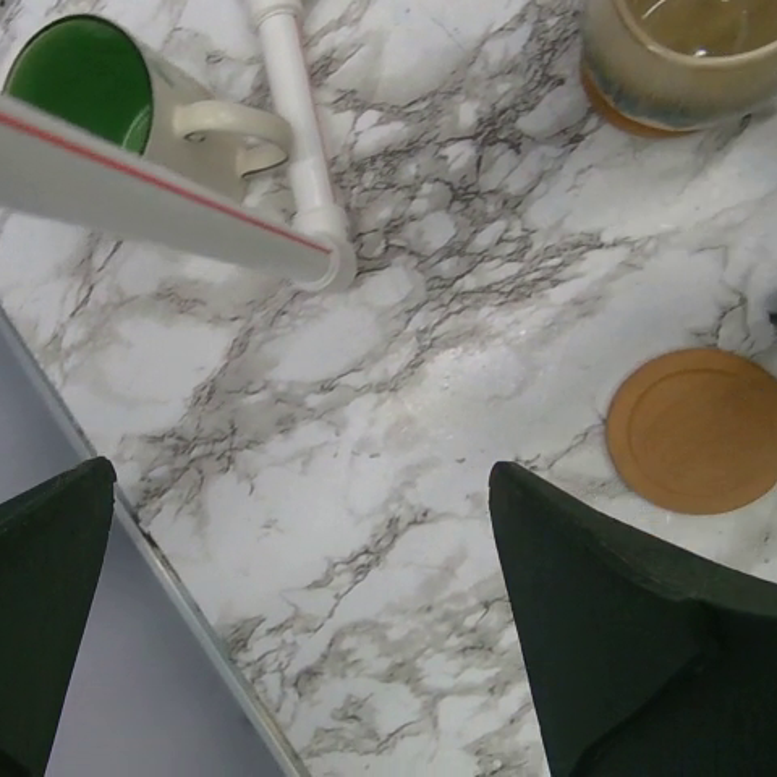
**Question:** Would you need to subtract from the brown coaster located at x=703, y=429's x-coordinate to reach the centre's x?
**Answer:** yes

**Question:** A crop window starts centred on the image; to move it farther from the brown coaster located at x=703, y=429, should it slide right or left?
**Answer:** left

